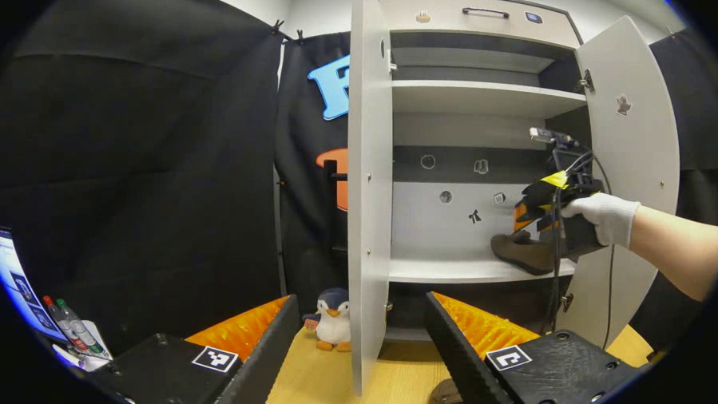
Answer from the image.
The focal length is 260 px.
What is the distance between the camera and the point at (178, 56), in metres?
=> About 0.533 m.
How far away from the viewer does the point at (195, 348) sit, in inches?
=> About 2.7 in.
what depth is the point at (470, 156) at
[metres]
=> About 0.701 m.
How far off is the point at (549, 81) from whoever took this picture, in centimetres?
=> About 51.3 cm.
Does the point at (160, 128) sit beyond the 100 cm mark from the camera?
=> No.
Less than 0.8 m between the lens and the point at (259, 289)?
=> No.
